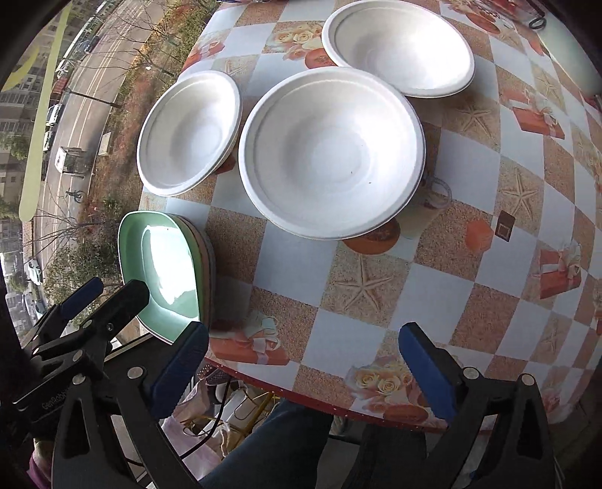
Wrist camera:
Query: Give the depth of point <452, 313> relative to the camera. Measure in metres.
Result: 0.191
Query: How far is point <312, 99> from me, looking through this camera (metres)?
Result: 0.176
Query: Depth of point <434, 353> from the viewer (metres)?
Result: 0.075
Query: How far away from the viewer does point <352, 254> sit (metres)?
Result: 0.210
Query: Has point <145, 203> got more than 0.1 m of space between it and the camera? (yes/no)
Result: yes
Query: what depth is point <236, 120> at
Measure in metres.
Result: 0.178
